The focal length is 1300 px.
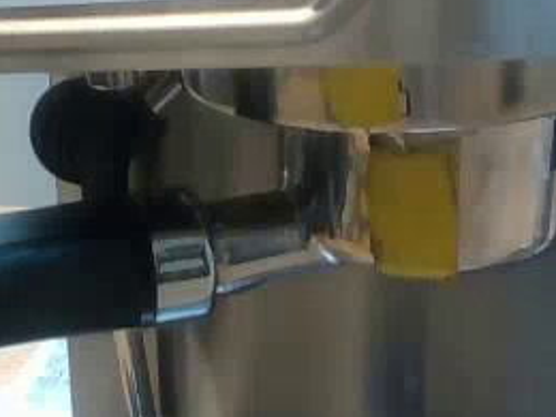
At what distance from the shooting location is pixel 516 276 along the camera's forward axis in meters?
0.32

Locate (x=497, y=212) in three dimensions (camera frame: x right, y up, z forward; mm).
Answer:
(40, -1, 247)

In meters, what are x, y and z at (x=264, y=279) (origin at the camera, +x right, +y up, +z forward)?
(-0.003, -0.014, 0.268)

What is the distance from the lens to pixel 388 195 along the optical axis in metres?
0.25

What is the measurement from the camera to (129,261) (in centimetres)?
24.8

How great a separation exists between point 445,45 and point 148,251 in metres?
0.08

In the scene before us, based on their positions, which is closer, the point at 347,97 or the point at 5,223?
the point at 347,97

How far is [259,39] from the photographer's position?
0.20m

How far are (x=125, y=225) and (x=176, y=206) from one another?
1.3 cm

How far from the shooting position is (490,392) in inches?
13.16

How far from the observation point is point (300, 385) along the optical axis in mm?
344

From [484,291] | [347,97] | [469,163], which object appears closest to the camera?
[347,97]

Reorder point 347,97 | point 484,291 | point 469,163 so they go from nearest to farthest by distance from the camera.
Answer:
point 347,97 → point 469,163 → point 484,291

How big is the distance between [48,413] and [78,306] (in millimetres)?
209

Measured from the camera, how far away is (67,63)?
20.2 centimetres

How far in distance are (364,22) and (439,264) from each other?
0.07 metres

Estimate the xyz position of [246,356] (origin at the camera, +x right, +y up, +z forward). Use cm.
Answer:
(-0.8, -3.9, 34.3)

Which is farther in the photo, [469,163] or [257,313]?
[257,313]

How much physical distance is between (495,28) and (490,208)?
6.4 centimetres

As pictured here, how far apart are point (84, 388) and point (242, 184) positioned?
0.08 m

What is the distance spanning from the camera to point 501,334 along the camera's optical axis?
32.7cm

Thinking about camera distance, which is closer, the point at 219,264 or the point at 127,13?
the point at 127,13

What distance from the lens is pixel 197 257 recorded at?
253 mm
